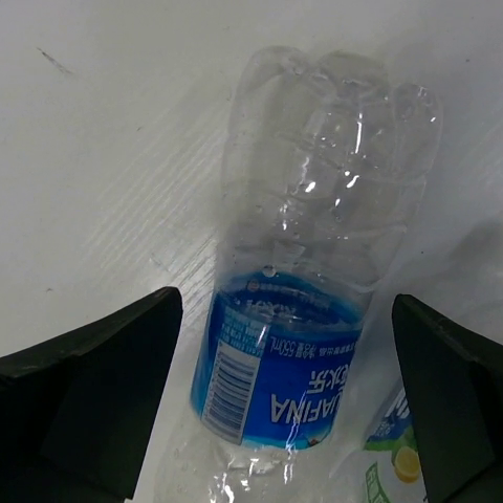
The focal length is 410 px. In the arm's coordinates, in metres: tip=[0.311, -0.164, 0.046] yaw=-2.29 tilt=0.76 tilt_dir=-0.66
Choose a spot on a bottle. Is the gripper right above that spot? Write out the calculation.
Bottle: pixel (330, 149)
Spot straight below the gripper: (285, 301)
Offset right in the image ≈ 0.015 m
Offset up in the image ≈ 0.057 m
Image right, in the arm's axes = (cos(yaw), sin(yaw)) = (cos(-2.29), sin(-2.29)) = (-0.659, -0.752)
Image up, in the arm's axes = (-sin(yaw), cos(yaw)) = (0.752, -0.659)
Move = offset right * image right + offset up * image up = 0.015 * (-0.659, -0.752) + 0.057 * (0.752, -0.659) = (0.033, -0.049) m
New position = tip + move = (0.311, -0.164) + (0.033, -0.049) = (0.344, -0.213) m
Length of the move = sqrt(0.033^2 + (-0.049)^2) = 0.059 m
Lined up (within 0.02 m)? 0.059 >= 0.02, so no
